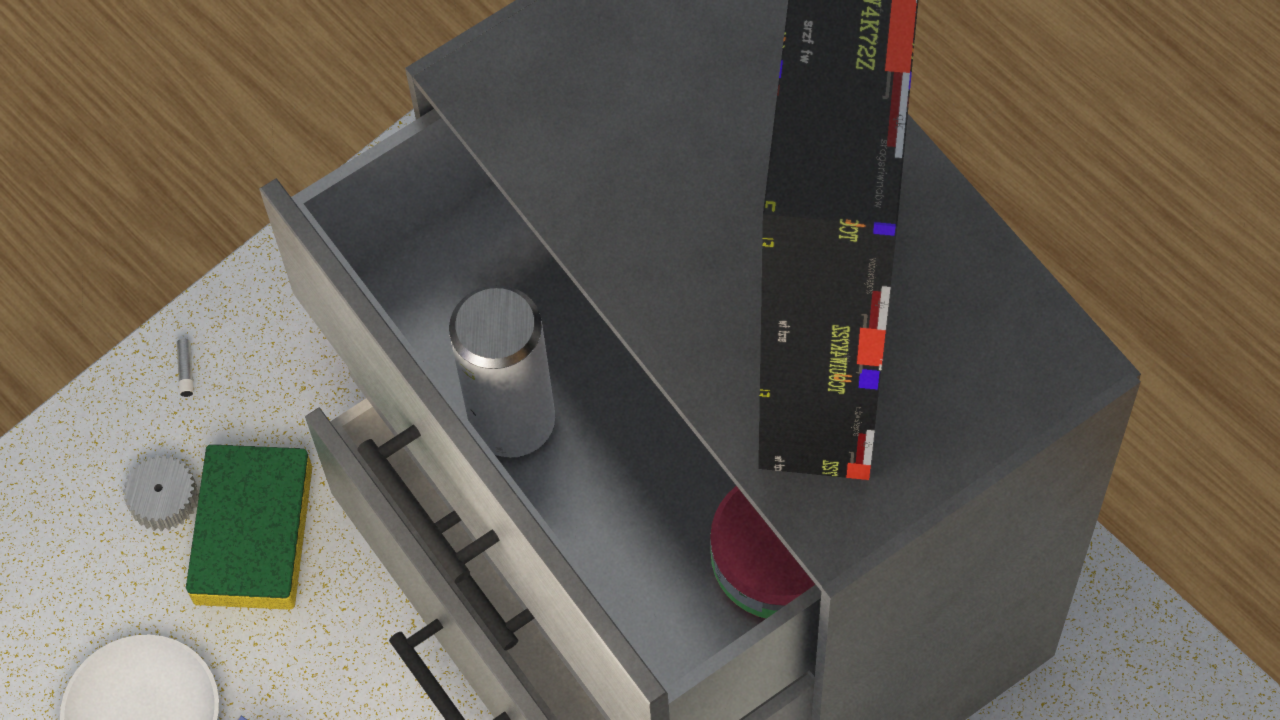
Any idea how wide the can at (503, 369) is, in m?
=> 0.05 m.
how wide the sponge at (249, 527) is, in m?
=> 0.08 m.
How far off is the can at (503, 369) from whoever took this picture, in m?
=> 1.53 m.
